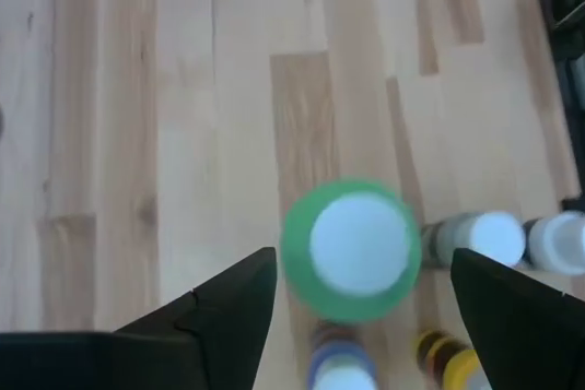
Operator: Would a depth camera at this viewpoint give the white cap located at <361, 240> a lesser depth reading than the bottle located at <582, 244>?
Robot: Yes
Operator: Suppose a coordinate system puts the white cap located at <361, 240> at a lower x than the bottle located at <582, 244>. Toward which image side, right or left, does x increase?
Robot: Right
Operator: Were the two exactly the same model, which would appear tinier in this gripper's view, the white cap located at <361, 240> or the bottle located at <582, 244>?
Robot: The bottle
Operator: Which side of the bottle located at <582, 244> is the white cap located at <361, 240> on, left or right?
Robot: Left
